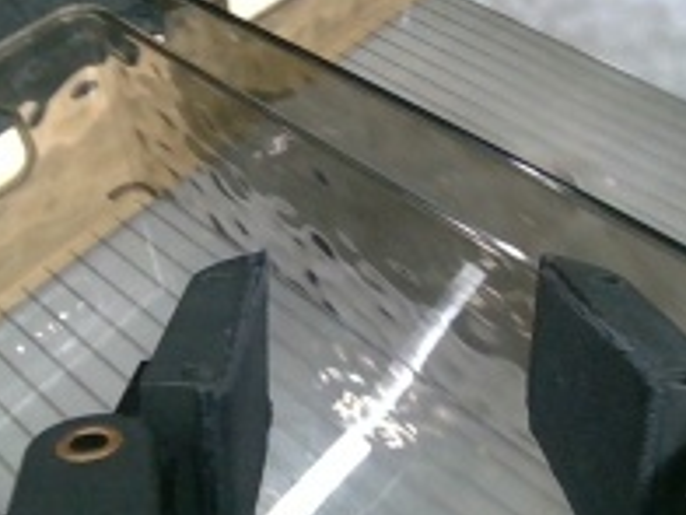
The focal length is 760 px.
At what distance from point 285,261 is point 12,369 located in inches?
3.64

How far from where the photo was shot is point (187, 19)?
0.766ft

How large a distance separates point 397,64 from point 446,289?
0.154m

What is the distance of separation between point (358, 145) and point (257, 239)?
61 mm

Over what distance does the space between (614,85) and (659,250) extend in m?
0.168

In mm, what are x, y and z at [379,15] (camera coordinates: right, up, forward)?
(16, 109, 345)

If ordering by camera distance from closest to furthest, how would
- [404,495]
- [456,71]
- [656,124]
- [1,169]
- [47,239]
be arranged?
[404,495]
[1,169]
[47,239]
[656,124]
[456,71]

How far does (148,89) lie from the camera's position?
0.790ft

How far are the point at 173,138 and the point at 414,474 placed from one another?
0.132 m

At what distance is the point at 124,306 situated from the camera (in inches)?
9.83

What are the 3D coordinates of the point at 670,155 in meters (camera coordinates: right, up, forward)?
(0.125, 0.039, 0.291)

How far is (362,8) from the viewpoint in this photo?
0.341 metres

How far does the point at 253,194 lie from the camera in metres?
0.236

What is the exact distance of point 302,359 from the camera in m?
0.236

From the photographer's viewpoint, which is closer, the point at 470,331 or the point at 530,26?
the point at 470,331

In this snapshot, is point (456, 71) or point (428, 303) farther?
point (456, 71)

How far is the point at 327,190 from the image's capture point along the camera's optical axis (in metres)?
0.206

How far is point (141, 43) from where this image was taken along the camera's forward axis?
22.5 cm

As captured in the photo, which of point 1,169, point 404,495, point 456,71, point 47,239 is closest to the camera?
point 404,495

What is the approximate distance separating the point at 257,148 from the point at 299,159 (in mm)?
18

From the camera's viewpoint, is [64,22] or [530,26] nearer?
[64,22]

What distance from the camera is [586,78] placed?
31.7cm

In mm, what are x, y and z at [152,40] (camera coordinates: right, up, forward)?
(-56, 63, 221)
